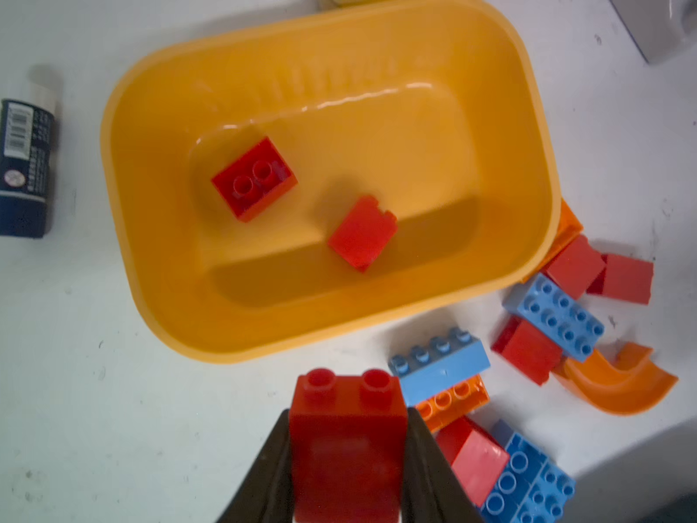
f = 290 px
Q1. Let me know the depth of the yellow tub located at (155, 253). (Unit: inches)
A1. 6.8 in

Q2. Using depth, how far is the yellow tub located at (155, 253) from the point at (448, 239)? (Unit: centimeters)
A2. 19.8 cm

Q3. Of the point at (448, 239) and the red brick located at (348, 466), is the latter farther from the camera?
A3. nope

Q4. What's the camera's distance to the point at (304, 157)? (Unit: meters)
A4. 0.222 m

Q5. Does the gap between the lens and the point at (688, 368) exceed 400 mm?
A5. nope

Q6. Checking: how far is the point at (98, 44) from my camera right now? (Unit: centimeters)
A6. 21.8 cm

